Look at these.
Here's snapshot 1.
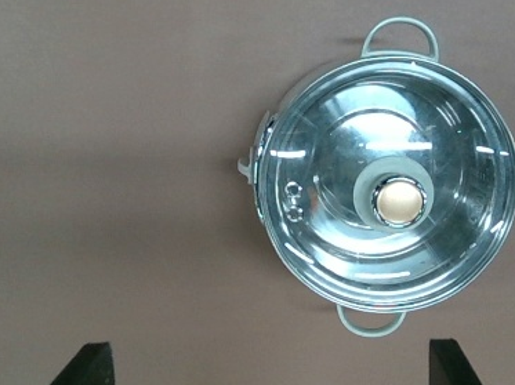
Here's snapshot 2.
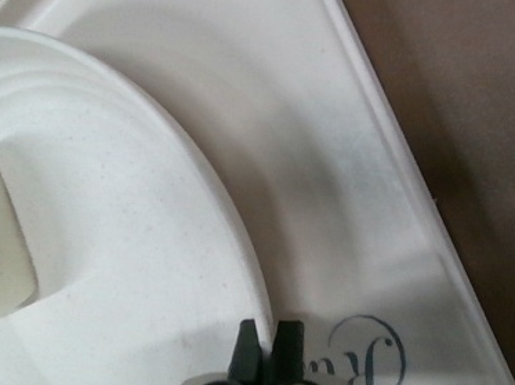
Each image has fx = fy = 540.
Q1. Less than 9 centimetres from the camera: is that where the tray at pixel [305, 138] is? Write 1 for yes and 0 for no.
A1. 0

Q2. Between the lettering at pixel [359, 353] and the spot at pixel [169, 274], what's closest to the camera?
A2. The lettering at pixel [359, 353].

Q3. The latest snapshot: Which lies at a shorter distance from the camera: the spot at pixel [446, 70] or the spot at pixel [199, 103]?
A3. The spot at pixel [446, 70].

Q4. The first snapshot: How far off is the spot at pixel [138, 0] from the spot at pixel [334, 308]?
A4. 42.5 centimetres.

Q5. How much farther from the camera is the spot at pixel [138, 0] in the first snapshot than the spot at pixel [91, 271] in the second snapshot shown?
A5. 38.9 centimetres.

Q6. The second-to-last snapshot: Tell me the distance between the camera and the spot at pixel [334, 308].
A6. 65.4 centimetres.

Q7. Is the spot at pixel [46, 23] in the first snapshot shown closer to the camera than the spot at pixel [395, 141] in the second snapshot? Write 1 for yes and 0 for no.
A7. 0

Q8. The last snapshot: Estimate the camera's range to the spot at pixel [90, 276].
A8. 20.8 centimetres.

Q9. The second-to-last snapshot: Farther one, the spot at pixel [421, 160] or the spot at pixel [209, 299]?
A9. The spot at pixel [209, 299].

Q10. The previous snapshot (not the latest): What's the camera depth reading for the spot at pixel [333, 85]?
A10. 49.2 centimetres.

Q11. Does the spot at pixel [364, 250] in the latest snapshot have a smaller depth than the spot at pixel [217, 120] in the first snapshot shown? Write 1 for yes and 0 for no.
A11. 1

